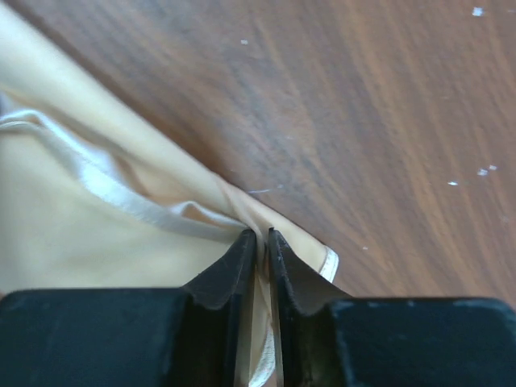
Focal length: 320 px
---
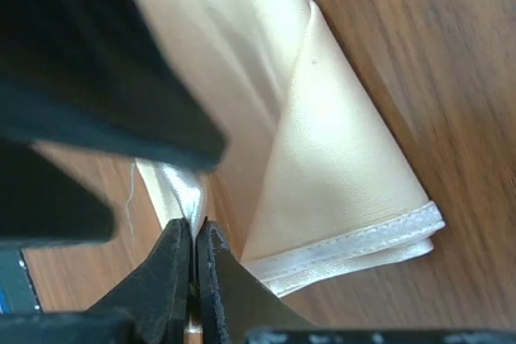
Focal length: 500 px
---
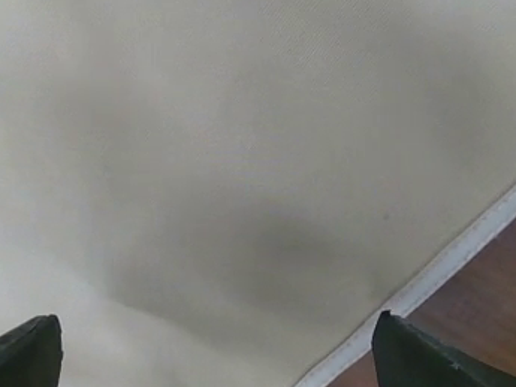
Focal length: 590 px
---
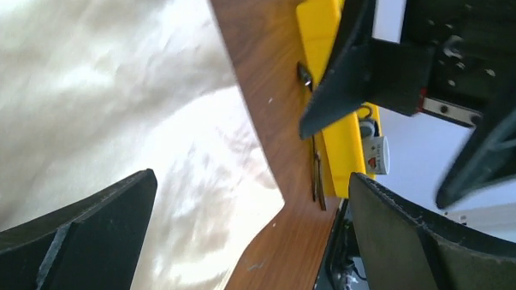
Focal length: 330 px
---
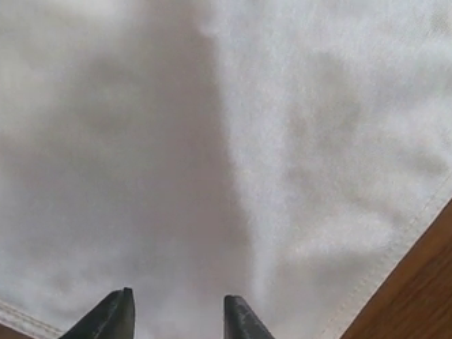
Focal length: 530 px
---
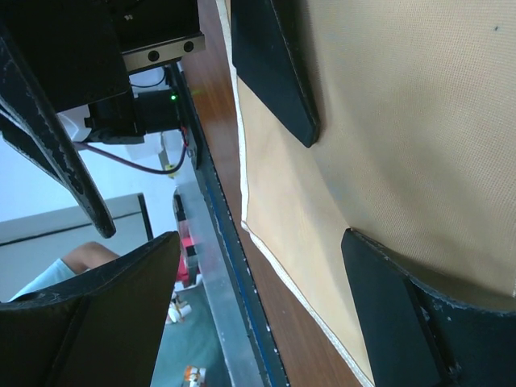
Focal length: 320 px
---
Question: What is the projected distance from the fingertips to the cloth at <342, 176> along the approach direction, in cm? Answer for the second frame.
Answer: 1.9 cm

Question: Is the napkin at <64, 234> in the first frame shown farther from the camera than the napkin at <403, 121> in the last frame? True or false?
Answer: true

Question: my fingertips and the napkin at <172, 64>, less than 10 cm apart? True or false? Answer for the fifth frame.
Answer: true

